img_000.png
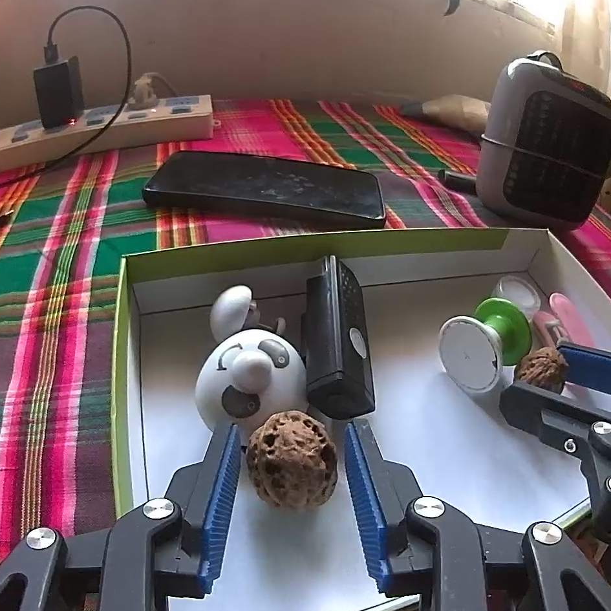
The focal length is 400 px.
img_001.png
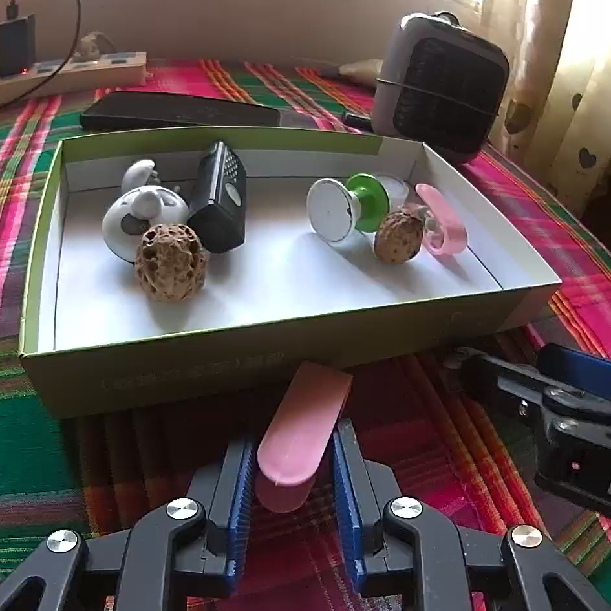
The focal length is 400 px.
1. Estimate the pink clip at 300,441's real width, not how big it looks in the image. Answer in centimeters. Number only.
1.7
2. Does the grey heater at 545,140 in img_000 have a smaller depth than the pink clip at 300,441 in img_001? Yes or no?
no
